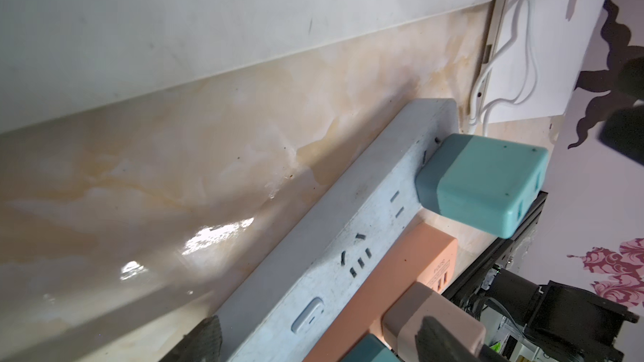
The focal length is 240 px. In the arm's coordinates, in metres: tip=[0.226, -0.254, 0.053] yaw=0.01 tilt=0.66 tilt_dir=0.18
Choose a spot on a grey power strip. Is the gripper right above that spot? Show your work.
Grey power strip: pixel (333, 258)
Going straight down, the gripper lands at: (294, 308)
Offset right in the picture ≈ 0.022 m
Offset up in the picture ≈ 0.016 m
Picture right, in the arm's axes = (cos(yaw), sin(yaw)) = (cos(0.01), sin(0.01)) = (1.000, 0.010)
Picture up, in the arm's axes = (-sin(yaw), cos(yaw)) = (-0.010, 1.000)
Move = offset right × picture right + offset up × picture up = 0.022 × (1.000, 0.010) + 0.016 × (-0.010, 1.000) = (0.022, 0.016) m
Goal = tip + move = (0.226, -0.254) + (0.022, 0.016) = (0.248, -0.238) m
Length of the move = √(0.022² + 0.016²) = 0.027 m
Lined up (within 0.02 m)? 0.027 ≥ 0.02, so no
